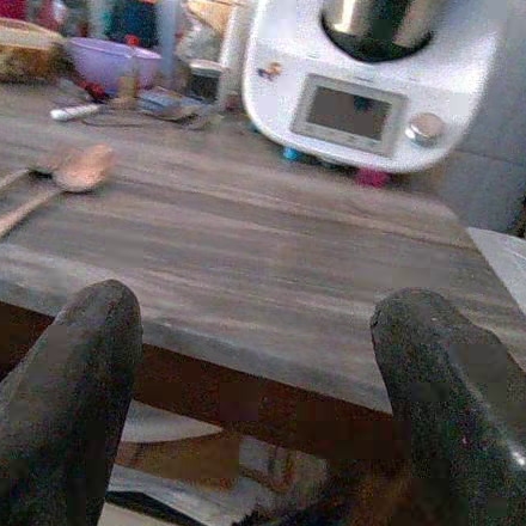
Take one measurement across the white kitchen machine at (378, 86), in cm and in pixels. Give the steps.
Actual span ≈ 29.1 cm
Edges: (244, 86), (484, 86)
Span in pixels = 484 - 244 = 240 px
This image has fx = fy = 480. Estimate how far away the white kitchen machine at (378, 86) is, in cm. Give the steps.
Depth = focal length * actual span / span in pixels = 480 * 29.1 / 240 = 58.2 cm
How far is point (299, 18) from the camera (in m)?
0.623
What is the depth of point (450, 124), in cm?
57.5
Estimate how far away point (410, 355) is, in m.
0.085
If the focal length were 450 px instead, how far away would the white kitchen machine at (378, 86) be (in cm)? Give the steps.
Depth = focal length * actual span / span in pixels = 450 * 29.1 / 240 = 54.6 cm
